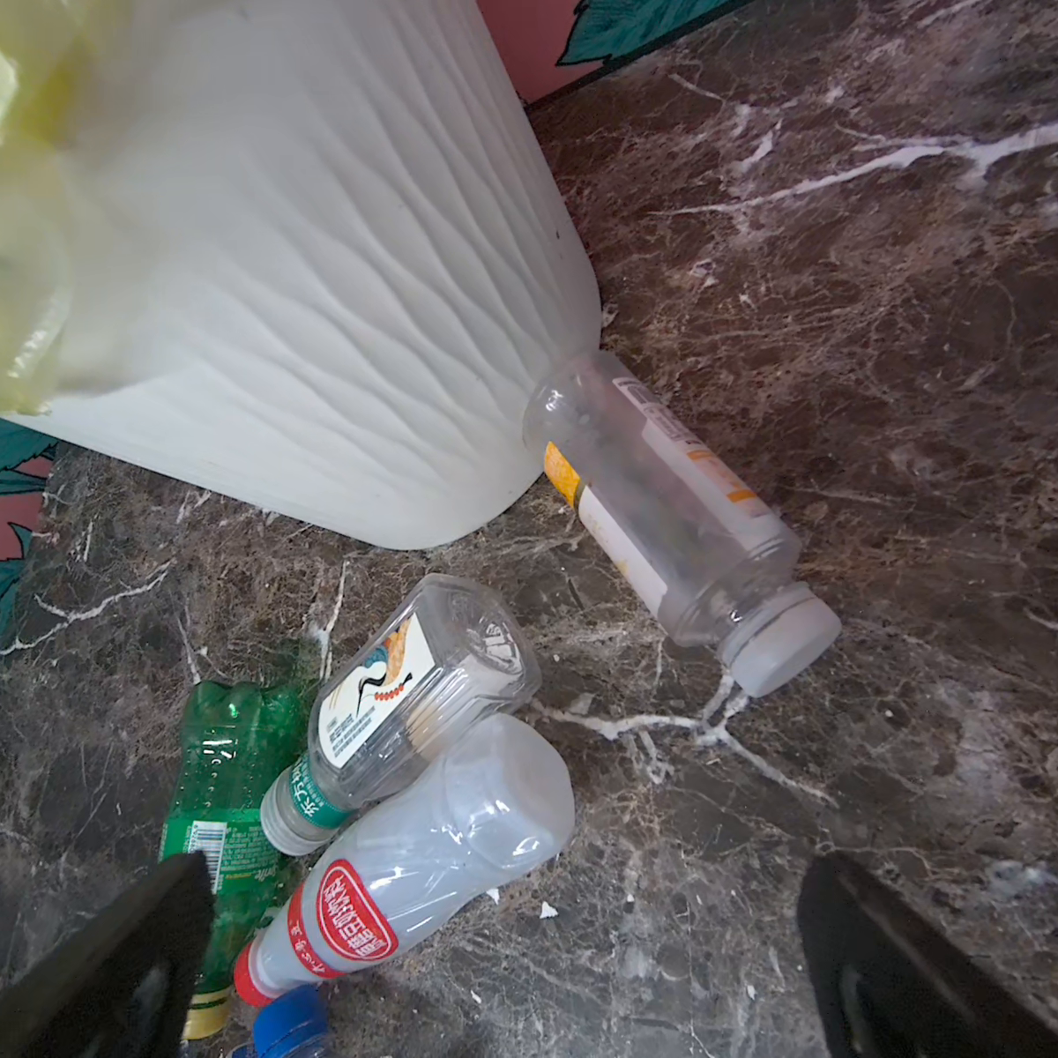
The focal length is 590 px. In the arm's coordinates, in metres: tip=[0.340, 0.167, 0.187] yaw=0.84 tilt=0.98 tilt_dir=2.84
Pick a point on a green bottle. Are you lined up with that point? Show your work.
Green bottle: pixel (246, 725)
Spot straight below the gripper: (725, 841)
Error right in the image ~ -0.234 m
Error up in the image ~ 0.052 m
Image right, in the arm's axes = (cos(yaw), sin(yaw)) = (cos(0.84), sin(0.84)) = (0.667, 0.745)
Image up, in the arm's axes = (-sin(yaw), cos(yaw)) = (-0.745, 0.667)
Move = error right * image right + error up * image up = -0.234 * (0.667, 0.745) + 0.052 * (-0.745, 0.667) = (-0.195, -0.140) m
Goal = tip + move = (0.340, 0.167) + (-0.195, -0.140) = (0.145, 0.027) m
Distance to move = sqrt((-0.195)**2 + (-0.140)**2) = 0.240 m
Lined up (within 0.02 m)? 0.240 >= 0.02, so no
